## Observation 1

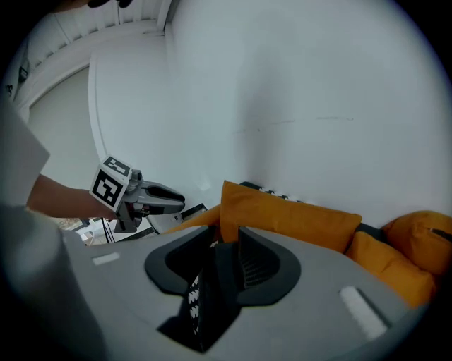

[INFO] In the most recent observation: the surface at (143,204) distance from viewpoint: 17.5 cm
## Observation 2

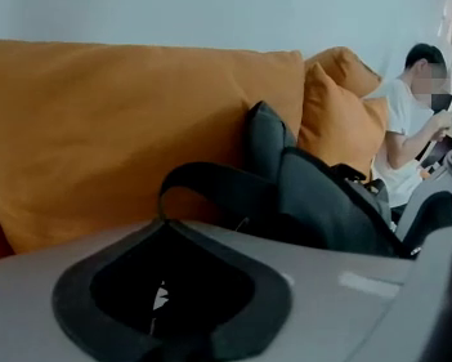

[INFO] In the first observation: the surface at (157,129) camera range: 101.4 cm
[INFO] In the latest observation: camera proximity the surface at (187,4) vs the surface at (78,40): the surface at (78,40)
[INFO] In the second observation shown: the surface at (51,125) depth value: 12.8 cm
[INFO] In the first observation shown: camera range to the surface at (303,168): 32.5 cm
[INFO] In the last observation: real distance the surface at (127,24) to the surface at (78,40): 9.3 cm
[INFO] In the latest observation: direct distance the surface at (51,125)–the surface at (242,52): 29.1 cm
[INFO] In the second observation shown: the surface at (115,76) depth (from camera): 15.5 cm
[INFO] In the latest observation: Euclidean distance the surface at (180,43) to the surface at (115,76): 22.2 cm
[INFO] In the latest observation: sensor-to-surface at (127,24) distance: 23.1 cm
